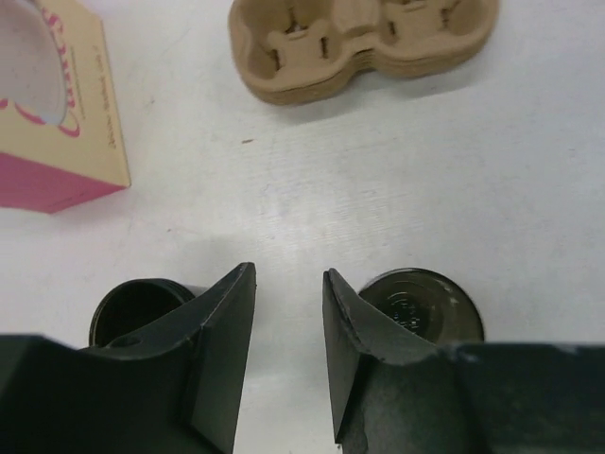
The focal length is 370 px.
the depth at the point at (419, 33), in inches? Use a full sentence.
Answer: Relative to the camera, the point at (419, 33) sits at a depth of 12.9 inches.
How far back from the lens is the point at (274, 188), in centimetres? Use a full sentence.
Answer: The z-distance from the camera to the point at (274, 188) is 36.9 centimetres.
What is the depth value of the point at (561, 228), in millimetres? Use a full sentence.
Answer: The estimated depth of the point at (561, 228) from the camera is 311 millimetres.
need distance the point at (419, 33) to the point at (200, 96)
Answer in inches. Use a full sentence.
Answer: The distance separating the point at (419, 33) and the point at (200, 96) is roughly 8.9 inches.
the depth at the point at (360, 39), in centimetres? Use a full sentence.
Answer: The distance from the camera to the point at (360, 39) is 29.9 centimetres.
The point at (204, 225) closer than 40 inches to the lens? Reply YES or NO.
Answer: YES
